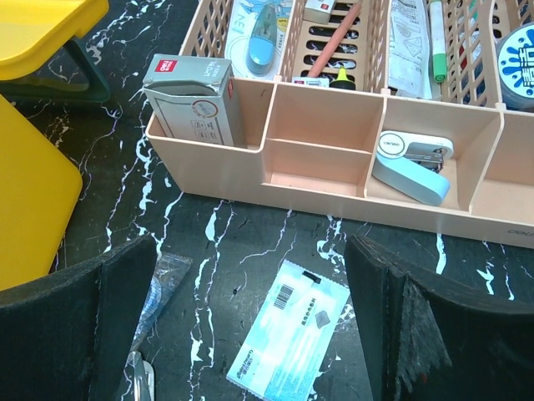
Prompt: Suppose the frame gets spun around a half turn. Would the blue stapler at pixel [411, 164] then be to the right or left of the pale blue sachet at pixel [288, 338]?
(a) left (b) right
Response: (a) left

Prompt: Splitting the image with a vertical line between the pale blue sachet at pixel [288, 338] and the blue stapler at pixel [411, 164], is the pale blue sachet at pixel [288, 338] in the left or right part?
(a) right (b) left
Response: (b) left

